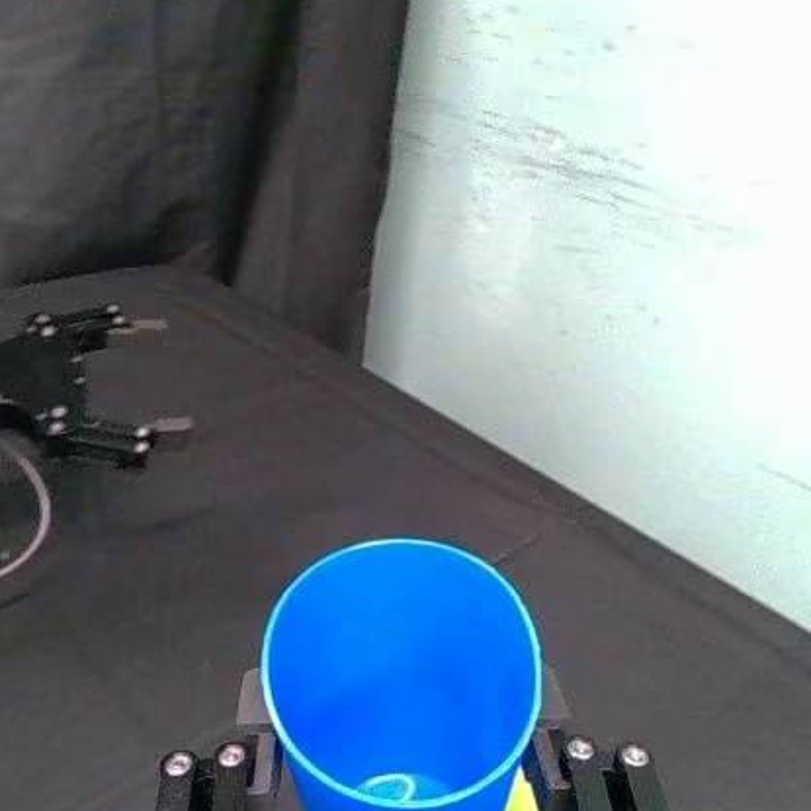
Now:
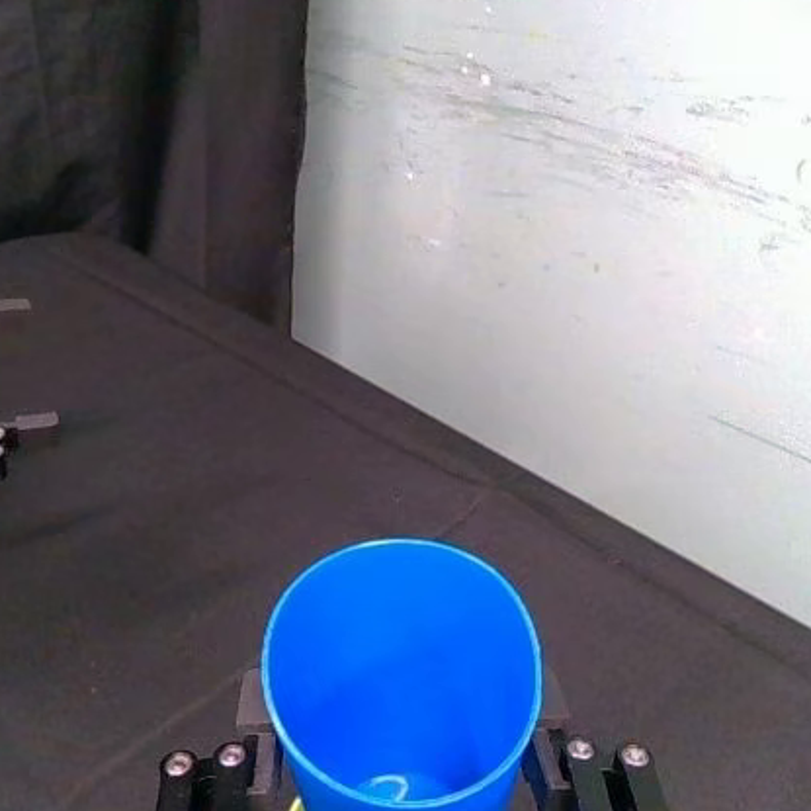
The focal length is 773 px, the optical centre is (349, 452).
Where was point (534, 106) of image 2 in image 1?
[603, 170]
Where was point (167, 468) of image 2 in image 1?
[261, 479]
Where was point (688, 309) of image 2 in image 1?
[744, 364]
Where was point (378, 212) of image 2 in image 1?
[448, 259]
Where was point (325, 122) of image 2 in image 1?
[403, 174]
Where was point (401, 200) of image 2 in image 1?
[472, 249]
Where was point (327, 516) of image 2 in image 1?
[406, 531]
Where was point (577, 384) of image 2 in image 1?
[632, 429]
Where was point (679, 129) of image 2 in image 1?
[741, 198]
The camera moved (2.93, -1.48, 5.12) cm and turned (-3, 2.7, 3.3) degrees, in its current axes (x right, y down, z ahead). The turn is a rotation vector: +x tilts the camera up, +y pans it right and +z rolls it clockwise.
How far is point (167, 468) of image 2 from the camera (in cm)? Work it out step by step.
Match in image 1: (261, 479)
Lens distortion: small
Corrected for the turn = (261, 479) rotated by (3, -2.7, -3.3) degrees = (225, 445)
Shift in x = 225 − 167 = 58 px
Pixels from centre = 225 − 349 = -124 px
Depth = (focal length × move right − pixels from centre × move ahead) / shift = (773 × 2.93 − (-124) × 5.12) / 58 = (2264.89 − (-634.88)) / 58 = 2899.77 / 58 = 50.0 cm
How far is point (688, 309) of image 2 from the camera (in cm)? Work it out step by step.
Match in image 1: (744, 364)
Lens distortion: small
Corrected for the turn = (744, 364) rotated by (3, -2.7, -3.3) degrees = (695, 304)
Shift in x = 695 − 688 = 7 px, too small to triangulate
Depth ≈ 66.1 cm
